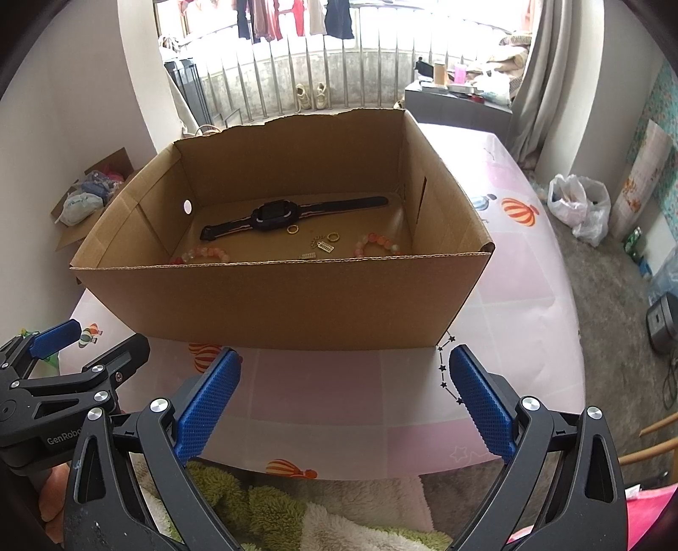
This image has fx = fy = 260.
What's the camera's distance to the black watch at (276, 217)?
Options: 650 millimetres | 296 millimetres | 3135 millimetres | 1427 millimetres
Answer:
296 millimetres
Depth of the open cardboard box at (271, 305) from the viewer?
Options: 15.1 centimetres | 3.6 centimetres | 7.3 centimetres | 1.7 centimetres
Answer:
15.1 centimetres
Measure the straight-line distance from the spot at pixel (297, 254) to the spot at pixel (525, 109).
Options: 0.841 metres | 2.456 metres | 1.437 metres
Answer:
1.437 metres
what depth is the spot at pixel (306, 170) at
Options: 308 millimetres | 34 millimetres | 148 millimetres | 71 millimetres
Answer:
308 millimetres
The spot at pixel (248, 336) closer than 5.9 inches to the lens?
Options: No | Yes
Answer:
No
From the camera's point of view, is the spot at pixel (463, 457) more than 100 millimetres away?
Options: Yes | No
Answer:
Yes
